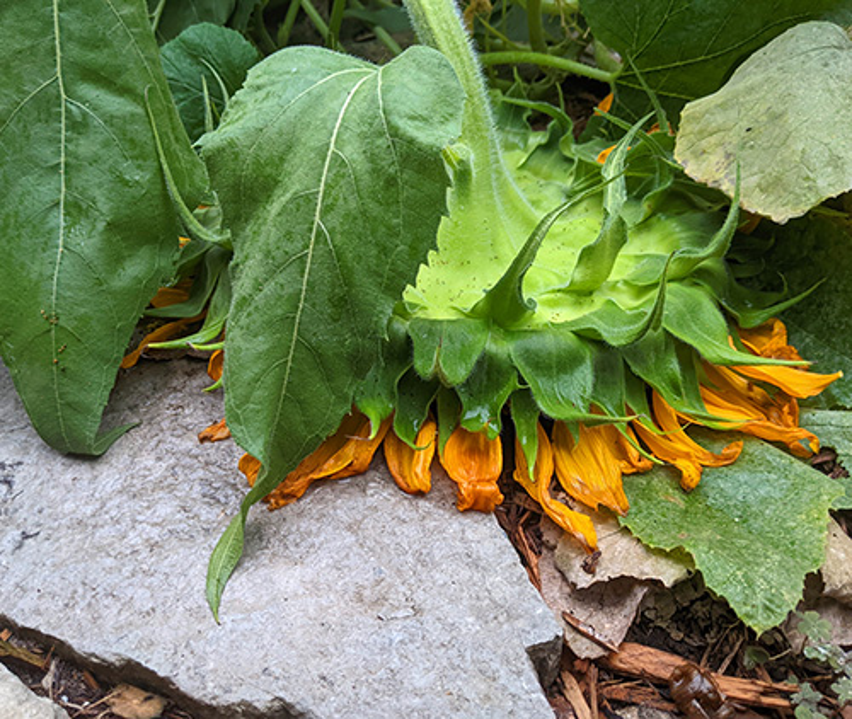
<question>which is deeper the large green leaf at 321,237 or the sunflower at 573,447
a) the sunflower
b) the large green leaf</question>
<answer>a</answer>
